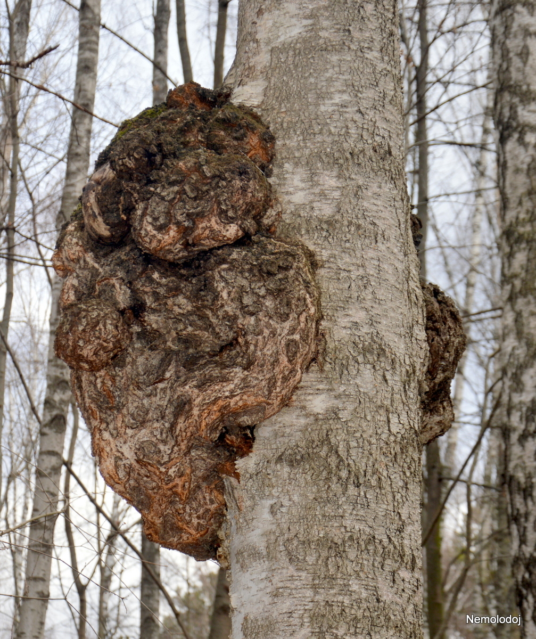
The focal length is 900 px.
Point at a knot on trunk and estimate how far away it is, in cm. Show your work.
Position in the image: (181, 309)
Edges: (174, 546), (190, 82)
Size in the image = sqrt((190 - 174)^2 + (546 - 82)^2) = 464 px
Real size: about 70.0 cm
Distance from the camera = focal length * real size / size in the image = 900 * 70.0 / 464 = 135.8 cm
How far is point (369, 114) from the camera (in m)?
1.468
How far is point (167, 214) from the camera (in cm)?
133.7
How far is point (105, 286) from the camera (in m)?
1.392
